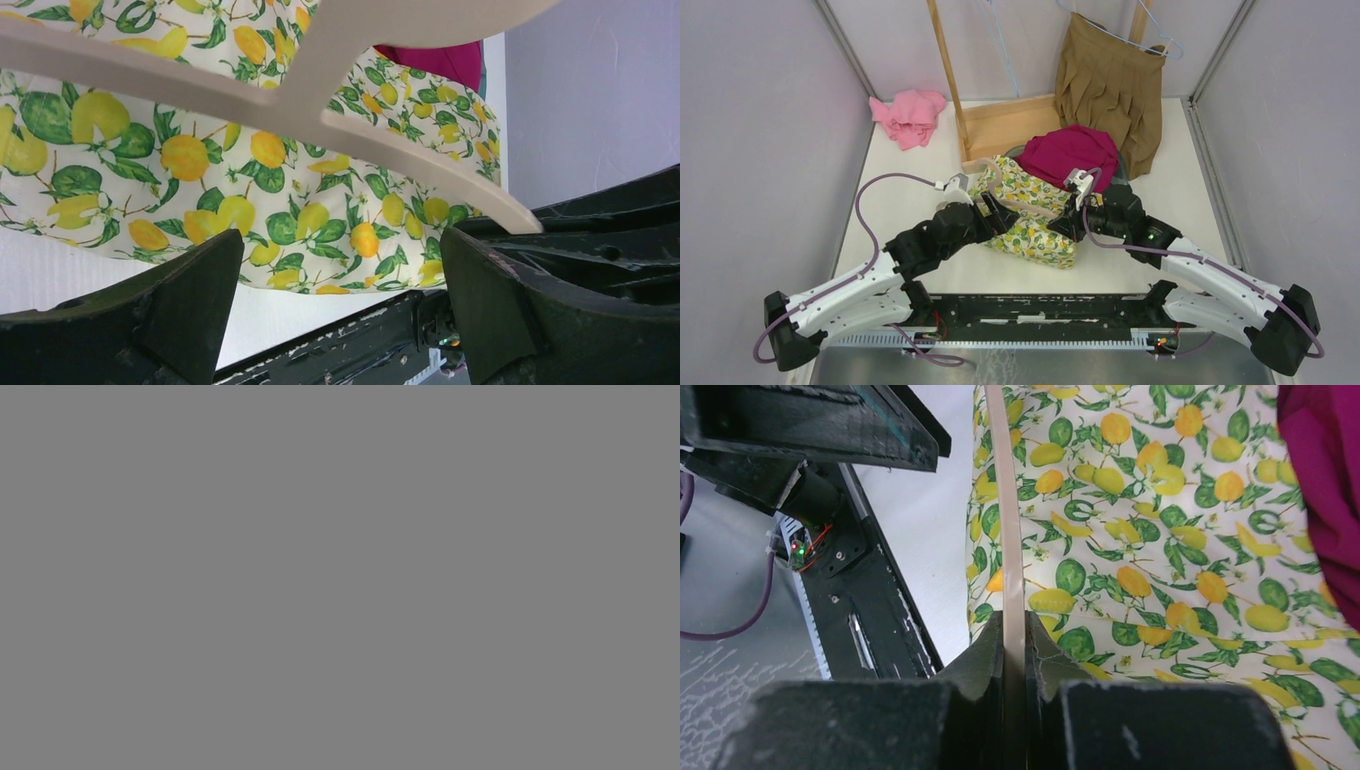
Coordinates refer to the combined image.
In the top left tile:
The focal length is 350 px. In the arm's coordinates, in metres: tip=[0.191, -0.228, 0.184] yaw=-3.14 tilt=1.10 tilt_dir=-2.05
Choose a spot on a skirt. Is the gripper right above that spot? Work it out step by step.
Skirt: pixel (202, 160)
Spot straight below the gripper: (258, 229)
Offset right in the picture ≈ -0.033 m
Offset up in the picture ≈ 0.038 m
Picture right, in the arm's axes = (cos(yaw), sin(yaw)) = (cos(-3.14), sin(-3.14)) = (-1.000, -0.002)
Picture up, in the arm's axes = (-sin(yaw), cos(yaw)) = (0.002, -1.000)
Move = offset right × picture right + offset up × picture up = -0.033 × (-1.000, -0.002) + 0.038 × (0.002, -1.000) = (0.033, -0.038) m
Target = tip + move = (0.191, -0.228) + (0.033, -0.038) = (0.224, -0.266) m
Length of the move = √(0.033² + (-0.038)²) = 0.050 m
Lined up (within 0.02 m)? 0.050 ≥ 0.02, so no
